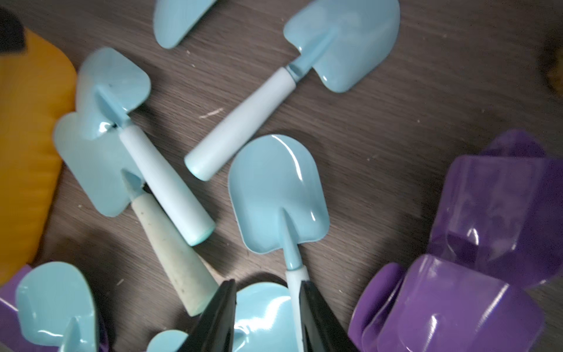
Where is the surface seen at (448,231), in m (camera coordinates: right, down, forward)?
(0.118, 0.033, 0.131)

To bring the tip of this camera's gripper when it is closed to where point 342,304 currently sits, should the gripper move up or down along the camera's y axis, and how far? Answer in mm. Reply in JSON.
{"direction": "down", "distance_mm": 45}

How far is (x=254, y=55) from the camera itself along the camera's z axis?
16.9 cm

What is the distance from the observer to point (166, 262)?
15.0cm

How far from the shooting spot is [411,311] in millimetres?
126

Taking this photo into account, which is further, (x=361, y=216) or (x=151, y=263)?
(x=151, y=263)

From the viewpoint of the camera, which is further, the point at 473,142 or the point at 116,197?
the point at 116,197

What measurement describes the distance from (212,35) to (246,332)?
241 millimetres

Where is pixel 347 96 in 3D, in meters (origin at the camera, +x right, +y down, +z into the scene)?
(0.062, -0.061, 0.159)

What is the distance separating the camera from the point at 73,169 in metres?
0.176

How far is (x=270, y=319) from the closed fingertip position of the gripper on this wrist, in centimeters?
9.0

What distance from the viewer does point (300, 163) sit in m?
0.157

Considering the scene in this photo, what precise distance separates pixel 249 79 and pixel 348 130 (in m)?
0.093

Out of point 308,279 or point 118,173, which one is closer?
point 308,279

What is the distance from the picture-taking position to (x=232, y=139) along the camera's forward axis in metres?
0.148

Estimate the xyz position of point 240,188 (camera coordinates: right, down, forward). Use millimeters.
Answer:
(-26, 9, 163)

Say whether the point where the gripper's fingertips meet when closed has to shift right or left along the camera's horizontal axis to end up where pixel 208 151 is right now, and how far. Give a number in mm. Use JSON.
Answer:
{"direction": "left", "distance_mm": 48}

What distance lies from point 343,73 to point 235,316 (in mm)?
196

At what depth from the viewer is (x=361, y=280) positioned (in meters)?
0.157

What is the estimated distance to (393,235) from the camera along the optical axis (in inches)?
6.05

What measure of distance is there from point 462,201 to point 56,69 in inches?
12.76

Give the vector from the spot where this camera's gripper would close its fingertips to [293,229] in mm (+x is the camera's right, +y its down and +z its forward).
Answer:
(18, -11, 65)

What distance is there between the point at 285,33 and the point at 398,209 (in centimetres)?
15.1

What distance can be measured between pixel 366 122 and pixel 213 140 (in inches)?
4.75

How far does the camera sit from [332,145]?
160 millimetres
